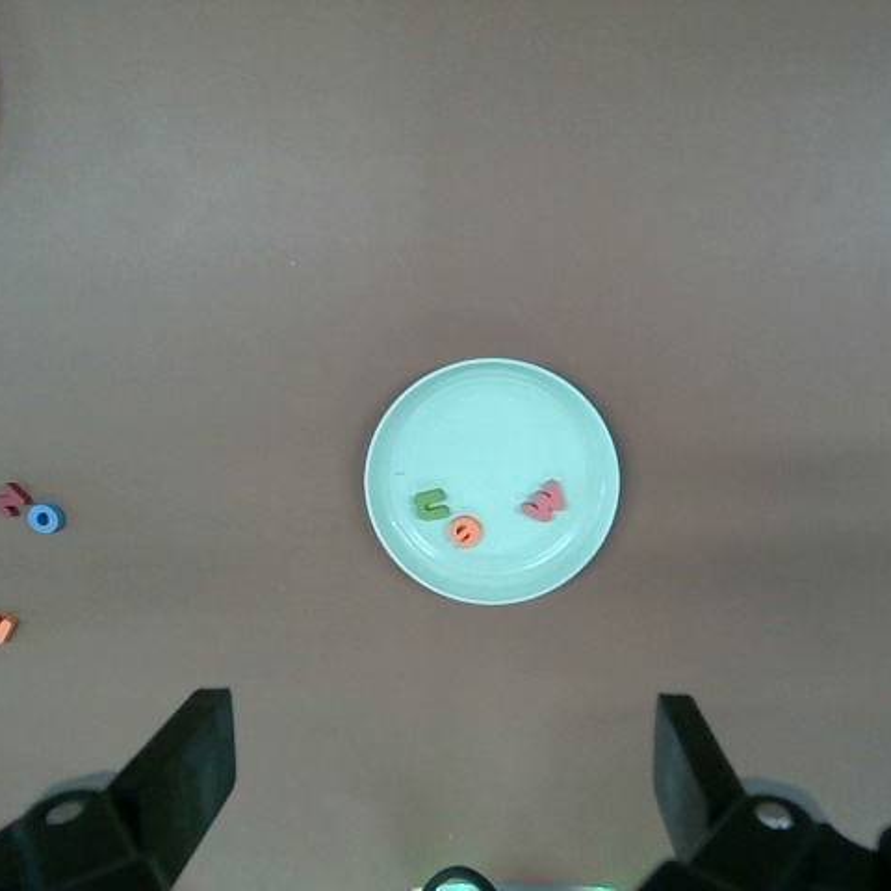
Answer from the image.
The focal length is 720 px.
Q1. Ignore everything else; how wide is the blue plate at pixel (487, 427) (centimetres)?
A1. 19.9 cm.

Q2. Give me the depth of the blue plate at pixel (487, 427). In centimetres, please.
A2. 57.0 cm.

